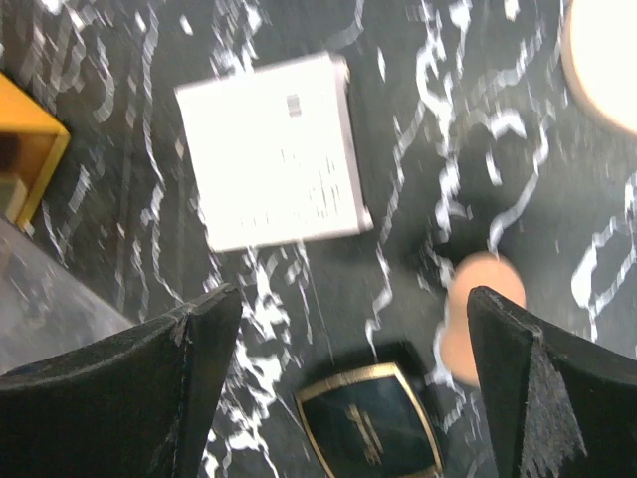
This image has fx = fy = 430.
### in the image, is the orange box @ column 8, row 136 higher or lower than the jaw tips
The orange box @ column 8, row 136 is higher in the image.

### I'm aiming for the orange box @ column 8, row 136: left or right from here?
Left, as far as I can tell.

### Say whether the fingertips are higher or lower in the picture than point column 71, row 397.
The fingertips are higher in the picture.

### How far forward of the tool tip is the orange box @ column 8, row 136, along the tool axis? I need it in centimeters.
The orange box @ column 8, row 136: 9.7 centimeters.

